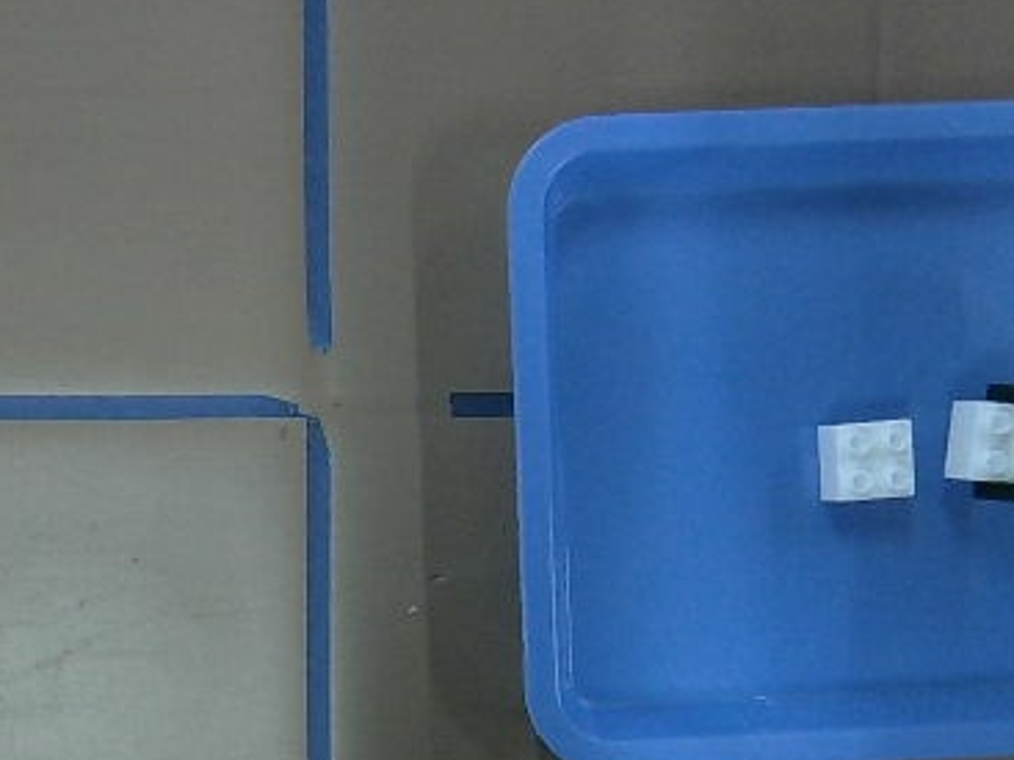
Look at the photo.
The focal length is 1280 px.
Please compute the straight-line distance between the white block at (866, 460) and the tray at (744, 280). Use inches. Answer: 3.6 inches
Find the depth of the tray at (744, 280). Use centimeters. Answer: 54.2 centimeters
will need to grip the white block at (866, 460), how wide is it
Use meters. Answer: 0.037 meters
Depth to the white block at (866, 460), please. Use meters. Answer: 0.528 meters
